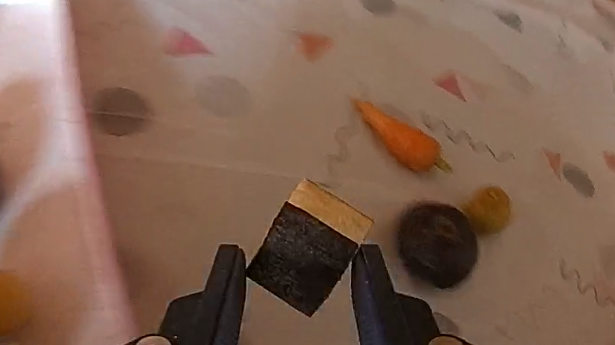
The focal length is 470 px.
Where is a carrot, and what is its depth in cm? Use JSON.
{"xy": [398, 135], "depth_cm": 25.2}
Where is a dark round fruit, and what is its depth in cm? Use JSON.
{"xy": [438, 243], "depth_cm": 20.2}
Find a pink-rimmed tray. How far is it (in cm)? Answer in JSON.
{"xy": [74, 92], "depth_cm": 18.1}
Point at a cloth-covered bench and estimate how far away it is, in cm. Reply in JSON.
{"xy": [268, 92], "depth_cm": 25.7}
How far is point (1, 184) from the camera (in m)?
0.173
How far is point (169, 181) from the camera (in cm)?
20.3
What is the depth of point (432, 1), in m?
0.363
